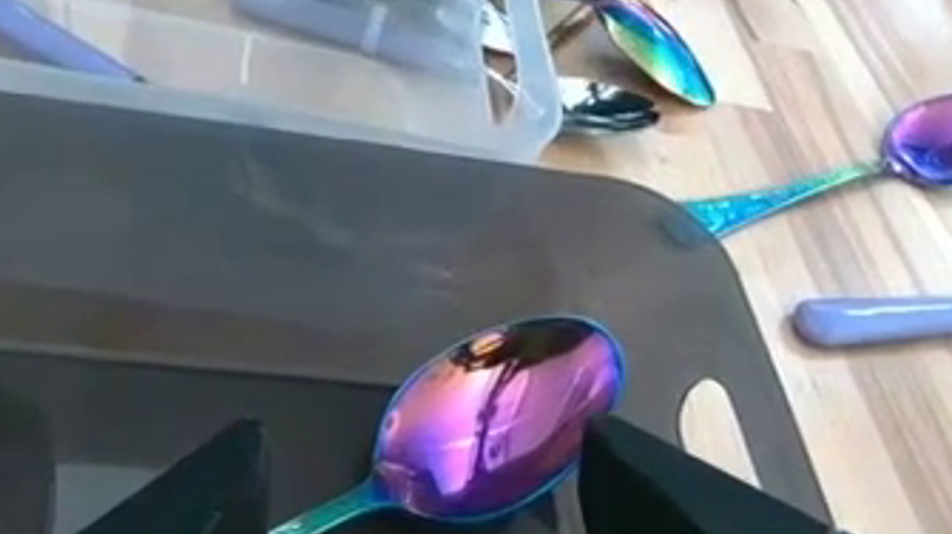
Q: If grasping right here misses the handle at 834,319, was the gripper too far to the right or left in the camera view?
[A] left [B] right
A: [A]
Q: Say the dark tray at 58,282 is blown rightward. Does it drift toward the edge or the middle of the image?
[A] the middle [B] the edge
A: [A]
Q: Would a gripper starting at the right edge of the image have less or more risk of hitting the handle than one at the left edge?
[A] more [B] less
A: [A]
